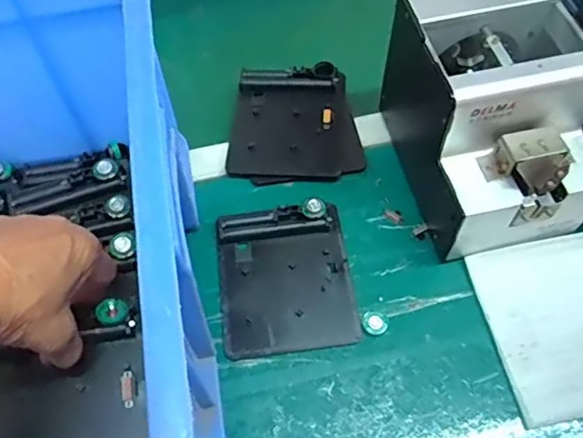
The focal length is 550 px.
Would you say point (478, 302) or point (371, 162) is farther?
point (371, 162)

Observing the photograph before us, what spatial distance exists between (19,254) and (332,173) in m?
0.295

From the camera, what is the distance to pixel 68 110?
18.70 inches

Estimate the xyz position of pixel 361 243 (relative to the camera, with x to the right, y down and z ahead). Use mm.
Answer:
(63, 22, 491)

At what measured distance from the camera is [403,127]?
1.745ft

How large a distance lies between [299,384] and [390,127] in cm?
26.5

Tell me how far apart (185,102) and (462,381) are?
0.423 meters

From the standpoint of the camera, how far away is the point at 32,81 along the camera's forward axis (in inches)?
17.53

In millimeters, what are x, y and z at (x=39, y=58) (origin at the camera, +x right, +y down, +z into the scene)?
(-197, -125, 428)

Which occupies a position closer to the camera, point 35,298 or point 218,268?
point 35,298

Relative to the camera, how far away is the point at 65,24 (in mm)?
410

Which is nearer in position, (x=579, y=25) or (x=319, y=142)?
(x=579, y=25)

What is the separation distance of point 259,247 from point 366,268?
9.6 centimetres

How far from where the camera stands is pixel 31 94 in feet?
1.495

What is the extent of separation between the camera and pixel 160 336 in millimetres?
248

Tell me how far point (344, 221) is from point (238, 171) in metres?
0.112

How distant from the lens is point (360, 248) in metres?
0.489

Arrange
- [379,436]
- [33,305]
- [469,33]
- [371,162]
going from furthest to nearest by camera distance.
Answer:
1. [371,162]
2. [469,33]
3. [379,436]
4. [33,305]

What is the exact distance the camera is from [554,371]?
431mm

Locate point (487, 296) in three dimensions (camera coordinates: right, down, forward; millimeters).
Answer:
(164, 65, 460)

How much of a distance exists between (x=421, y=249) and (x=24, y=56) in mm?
362

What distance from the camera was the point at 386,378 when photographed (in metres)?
0.434

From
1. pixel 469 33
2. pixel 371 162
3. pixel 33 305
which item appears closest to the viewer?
pixel 33 305
